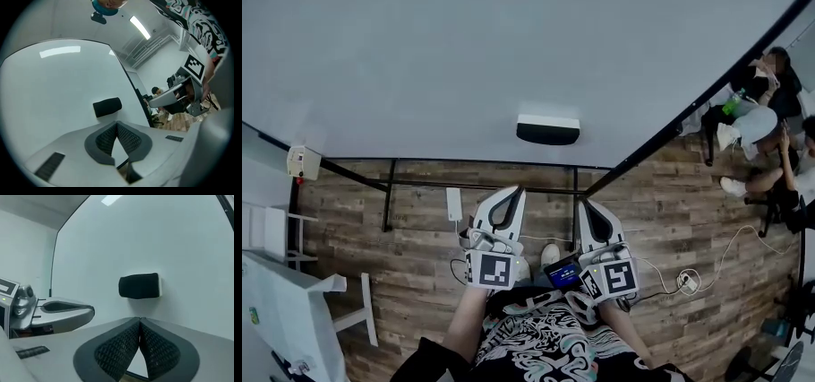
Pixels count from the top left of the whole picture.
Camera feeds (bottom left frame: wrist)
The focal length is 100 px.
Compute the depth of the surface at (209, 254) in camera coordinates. 13.9 centimeters
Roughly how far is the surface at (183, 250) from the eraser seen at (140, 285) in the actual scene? 12.2 centimeters
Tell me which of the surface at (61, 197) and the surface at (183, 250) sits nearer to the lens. the surface at (183, 250)
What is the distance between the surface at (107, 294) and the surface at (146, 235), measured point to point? 21.7 centimeters
